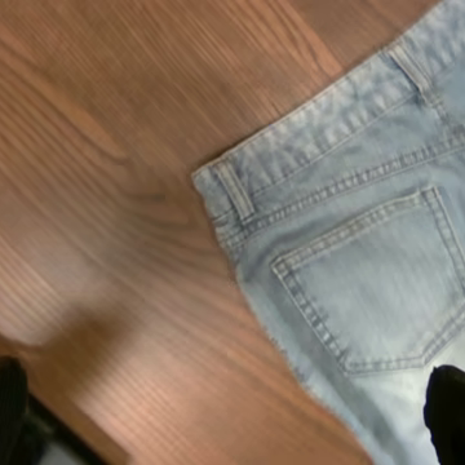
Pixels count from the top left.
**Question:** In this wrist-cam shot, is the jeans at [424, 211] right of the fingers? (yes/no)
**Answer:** Yes

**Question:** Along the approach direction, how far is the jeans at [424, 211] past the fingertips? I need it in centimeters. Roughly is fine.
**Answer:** 23cm

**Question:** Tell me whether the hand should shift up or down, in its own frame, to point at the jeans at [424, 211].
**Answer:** Down

